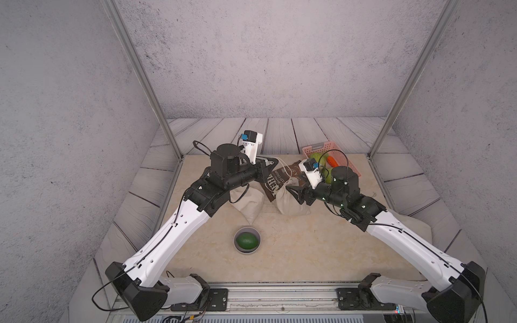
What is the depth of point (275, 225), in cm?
94.6
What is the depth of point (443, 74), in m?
0.769
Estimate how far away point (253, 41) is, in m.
0.812
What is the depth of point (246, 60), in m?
0.868
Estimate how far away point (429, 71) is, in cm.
83.4
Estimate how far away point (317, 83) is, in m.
0.943
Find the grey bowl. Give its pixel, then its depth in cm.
(248, 240), 82.7 cm
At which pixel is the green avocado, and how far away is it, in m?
(248, 240), 0.827 m
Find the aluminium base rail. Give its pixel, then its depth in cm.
(289, 298), 75.8 cm
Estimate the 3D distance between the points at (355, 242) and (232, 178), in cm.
67.5
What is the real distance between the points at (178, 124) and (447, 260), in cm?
118.0
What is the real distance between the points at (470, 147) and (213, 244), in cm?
101.2
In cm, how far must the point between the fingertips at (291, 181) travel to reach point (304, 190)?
10.2
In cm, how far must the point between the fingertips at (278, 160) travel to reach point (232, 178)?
17.9
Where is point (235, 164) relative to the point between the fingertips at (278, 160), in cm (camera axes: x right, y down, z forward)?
-11.3, 1.6, -15.3
